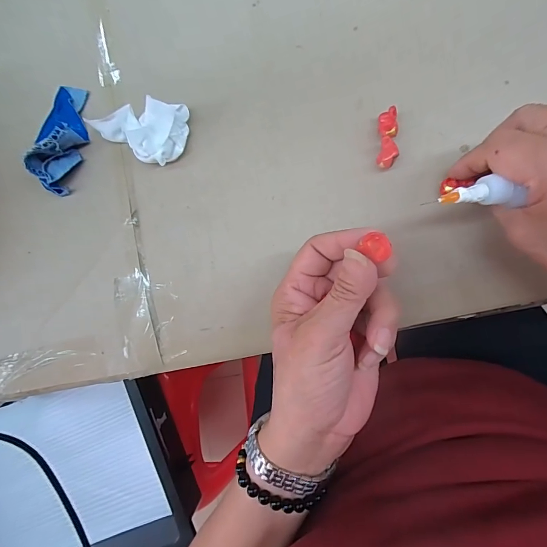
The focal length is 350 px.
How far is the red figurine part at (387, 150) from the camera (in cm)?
25.0
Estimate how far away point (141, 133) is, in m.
0.25
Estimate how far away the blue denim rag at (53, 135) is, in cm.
28.7
